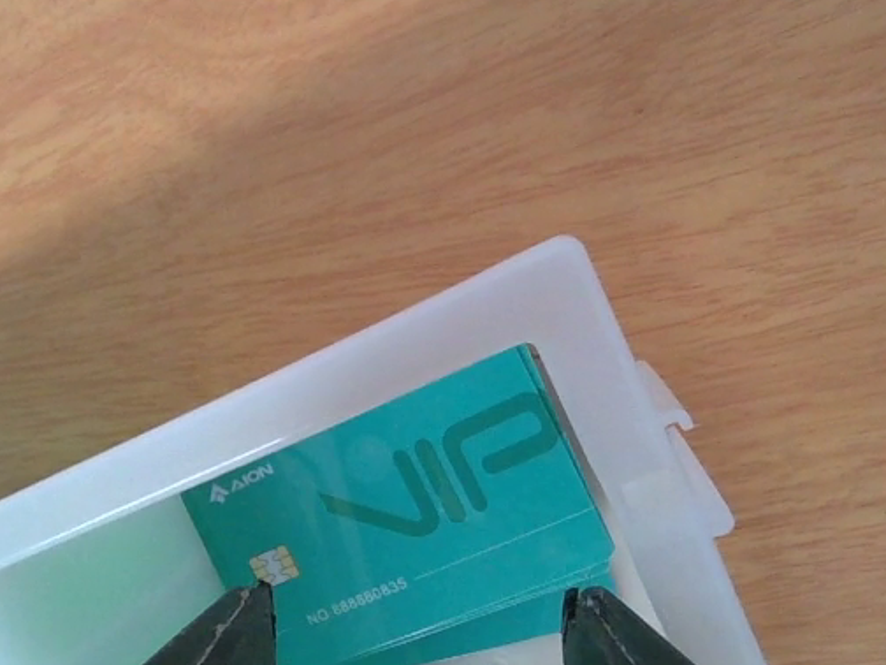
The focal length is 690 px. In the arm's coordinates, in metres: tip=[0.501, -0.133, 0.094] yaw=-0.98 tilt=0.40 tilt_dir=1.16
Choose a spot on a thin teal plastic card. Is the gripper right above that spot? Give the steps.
Thin teal plastic card: at (436, 512)
Spot straight below the gripper: (477, 500)
Error right in the picture ≈ -0.009 m
Error up in the picture ≈ -0.003 m
Picture right, in the arm's axes = (cos(yaw), sin(yaw)) = (cos(-0.98), sin(-0.98)) = (0.557, -0.830)
Picture up, in the arm's axes = (-sin(yaw), cos(yaw)) = (0.830, 0.557)
Move = error right * picture right + error up * picture up = -0.009 * (0.557, -0.830) + (-0.003) * (0.830, 0.557) = (-0.008, 0.006) m
Goal = tip + move = (0.501, -0.133) + (-0.008, 0.006) = (0.493, -0.127) m
Distance to move = sqrt((-0.008)^2 + 0.006^2) = 0.010 m
Lined up (within 0.02 m)? 0.010 < 0.02, so yes
